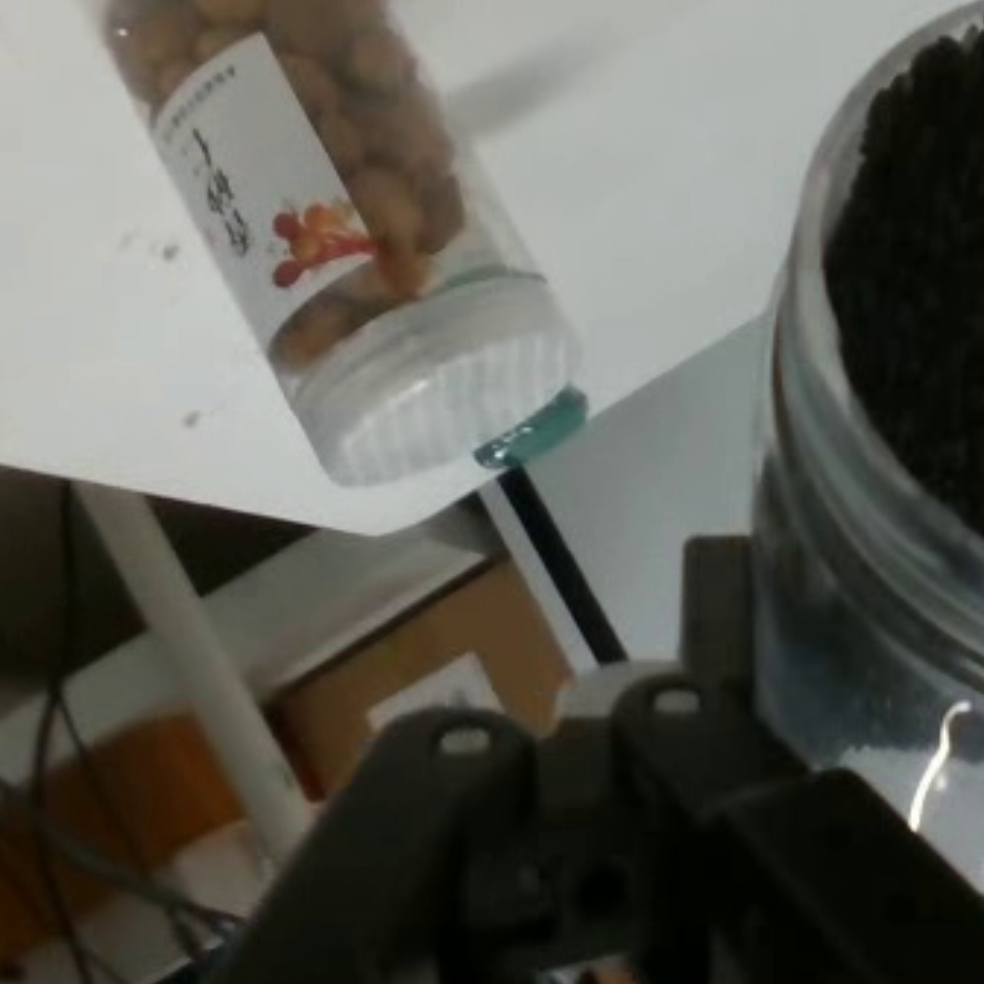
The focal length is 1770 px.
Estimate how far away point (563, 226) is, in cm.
66.6
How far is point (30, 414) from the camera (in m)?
0.578
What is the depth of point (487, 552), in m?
1.415
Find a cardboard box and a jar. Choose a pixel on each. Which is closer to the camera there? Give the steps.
Cardboard box: at (475, 645), depth ≈ 145.9 cm
Jar: at (390, 294), depth ≈ 38.0 cm
Depths: 38.0 < 145.9
Closer to the camera: jar
